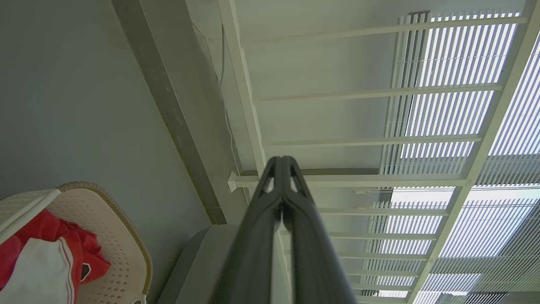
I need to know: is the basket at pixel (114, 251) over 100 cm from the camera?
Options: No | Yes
No
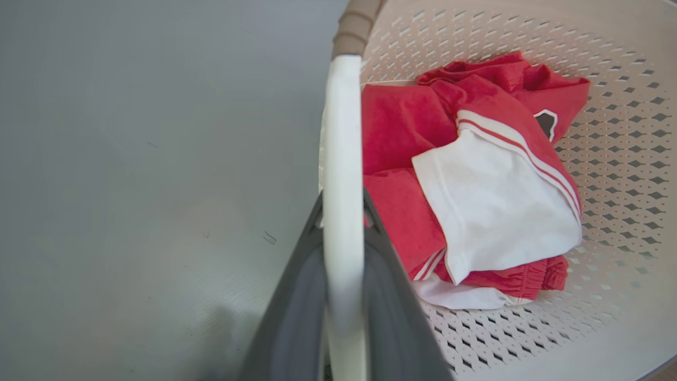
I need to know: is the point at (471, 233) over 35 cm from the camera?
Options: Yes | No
No
